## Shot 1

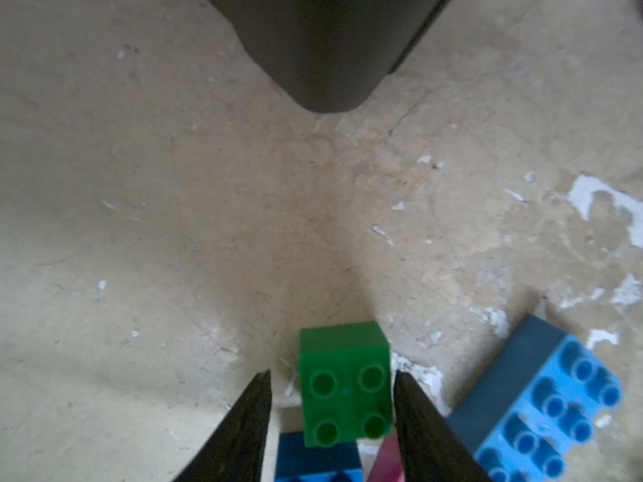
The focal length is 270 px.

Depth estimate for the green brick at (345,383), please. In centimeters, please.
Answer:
around 9.1 cm
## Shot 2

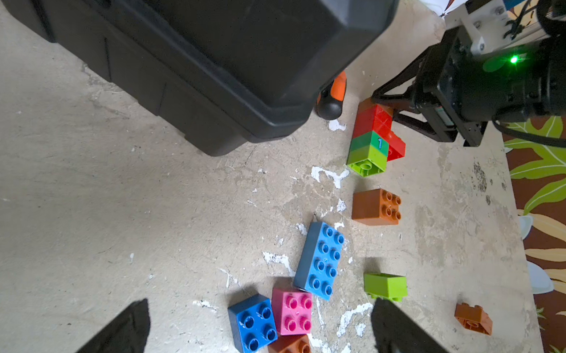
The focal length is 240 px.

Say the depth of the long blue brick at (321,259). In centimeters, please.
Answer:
around 24.1 cm
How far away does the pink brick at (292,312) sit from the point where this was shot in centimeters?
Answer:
around 21.4 cm
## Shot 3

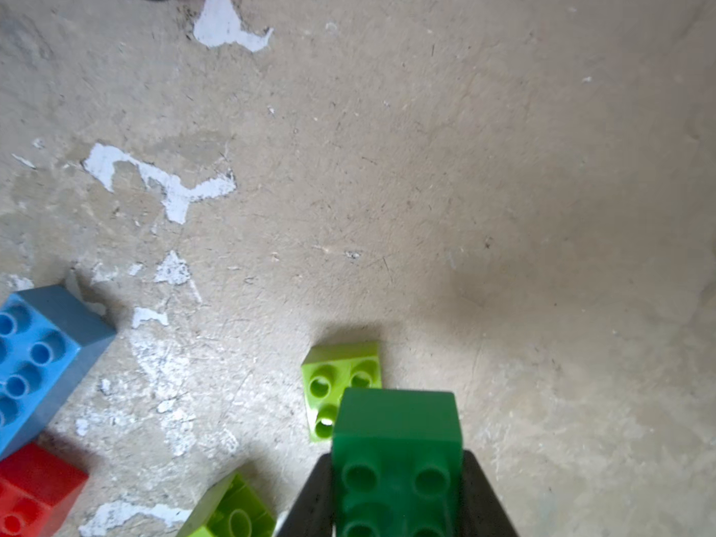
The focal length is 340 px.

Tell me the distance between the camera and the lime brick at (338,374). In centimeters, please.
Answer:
around 14.0 cm
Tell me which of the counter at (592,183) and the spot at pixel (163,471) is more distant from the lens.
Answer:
the spot at pixel (163,471)
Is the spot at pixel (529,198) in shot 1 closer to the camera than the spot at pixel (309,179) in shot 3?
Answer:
yes
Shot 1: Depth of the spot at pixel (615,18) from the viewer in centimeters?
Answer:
around 10.2 cm
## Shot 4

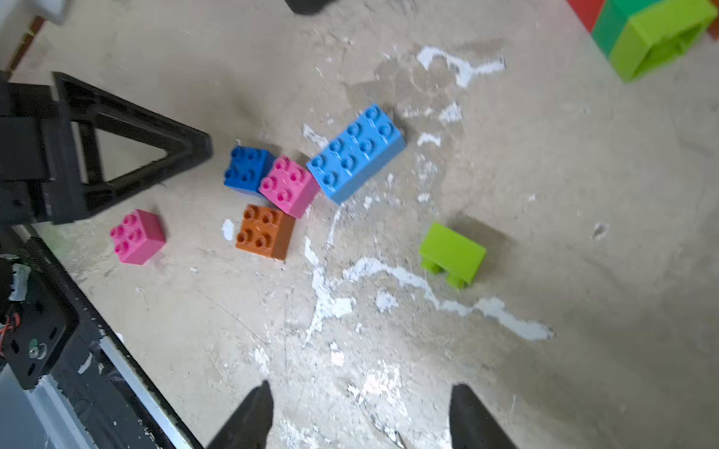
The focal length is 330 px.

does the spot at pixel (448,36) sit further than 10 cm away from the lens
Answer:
yes
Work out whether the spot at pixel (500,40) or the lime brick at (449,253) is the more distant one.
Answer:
the spot at pixel (500,40)
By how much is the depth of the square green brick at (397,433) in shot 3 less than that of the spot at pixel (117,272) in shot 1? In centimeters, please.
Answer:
2.1 cm
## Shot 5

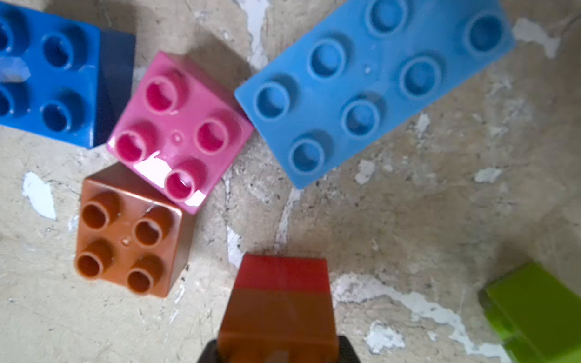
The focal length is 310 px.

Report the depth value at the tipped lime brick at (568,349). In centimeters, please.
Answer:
around 8.9 cm
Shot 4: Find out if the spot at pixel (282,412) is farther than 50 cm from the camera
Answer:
no
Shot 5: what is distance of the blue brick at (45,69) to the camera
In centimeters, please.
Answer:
around 8.1 cm
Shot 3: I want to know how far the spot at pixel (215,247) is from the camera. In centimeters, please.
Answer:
around 15.7 cm
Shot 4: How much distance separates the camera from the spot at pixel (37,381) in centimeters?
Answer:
around 29.1 cm
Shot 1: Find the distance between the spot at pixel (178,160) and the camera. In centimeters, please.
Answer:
around 10.0 cm
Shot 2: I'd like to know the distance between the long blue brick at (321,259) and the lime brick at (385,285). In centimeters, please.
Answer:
around 8.5 cm
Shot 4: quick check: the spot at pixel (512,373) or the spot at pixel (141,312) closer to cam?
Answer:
the spot at pixel (512,373)
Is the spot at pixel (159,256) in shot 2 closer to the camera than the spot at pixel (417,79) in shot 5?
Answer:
no
